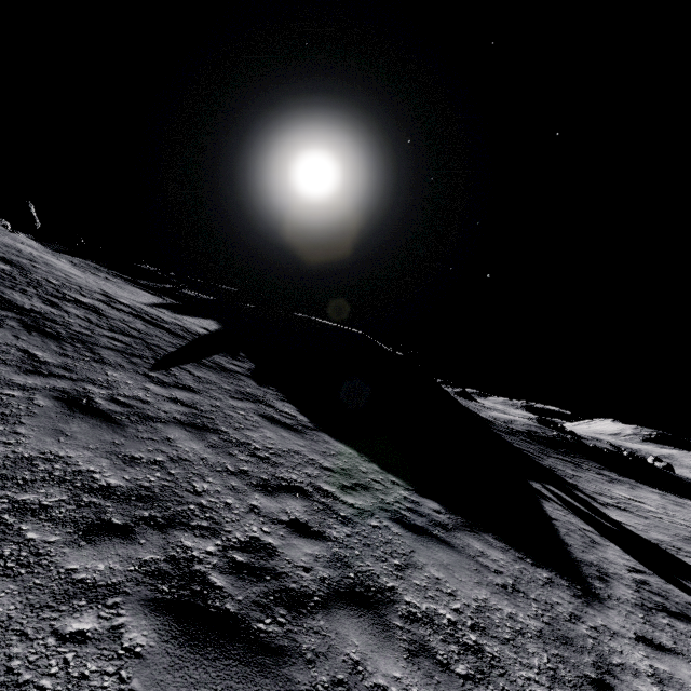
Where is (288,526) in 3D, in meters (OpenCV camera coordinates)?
(-0.77, 2.46, 4.70)

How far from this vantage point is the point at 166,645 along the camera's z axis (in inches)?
103

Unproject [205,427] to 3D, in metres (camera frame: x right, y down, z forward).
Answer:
(-2.71, 1.58, 6.69)

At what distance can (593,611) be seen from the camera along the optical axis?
19.0 ft

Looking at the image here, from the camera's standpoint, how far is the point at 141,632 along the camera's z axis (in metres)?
2.63

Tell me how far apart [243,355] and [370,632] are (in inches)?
524

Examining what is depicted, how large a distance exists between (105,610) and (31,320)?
8.74 m

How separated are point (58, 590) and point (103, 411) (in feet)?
11.5

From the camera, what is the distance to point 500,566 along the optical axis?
19.8ft

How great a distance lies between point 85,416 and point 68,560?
116 inches

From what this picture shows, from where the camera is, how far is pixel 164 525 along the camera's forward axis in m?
3.80

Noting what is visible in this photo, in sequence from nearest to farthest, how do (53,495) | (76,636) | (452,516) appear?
(76,636)
(53,495)
(452,516)

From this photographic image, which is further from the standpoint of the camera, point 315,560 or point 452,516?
point 452,516

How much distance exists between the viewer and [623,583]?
7.49m

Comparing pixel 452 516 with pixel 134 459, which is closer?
pixel 134 459

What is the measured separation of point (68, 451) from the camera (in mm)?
4324

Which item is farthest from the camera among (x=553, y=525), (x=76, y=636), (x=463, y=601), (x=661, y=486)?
(x=661, y=486)

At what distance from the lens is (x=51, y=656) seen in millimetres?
2260

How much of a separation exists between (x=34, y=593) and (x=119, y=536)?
83 cm

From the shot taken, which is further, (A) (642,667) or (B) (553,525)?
(B) (553,525)

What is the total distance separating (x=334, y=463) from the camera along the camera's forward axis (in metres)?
7.59

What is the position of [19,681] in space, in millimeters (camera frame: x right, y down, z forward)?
(-1962, 2027, 2082)

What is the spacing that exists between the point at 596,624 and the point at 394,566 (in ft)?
11.7
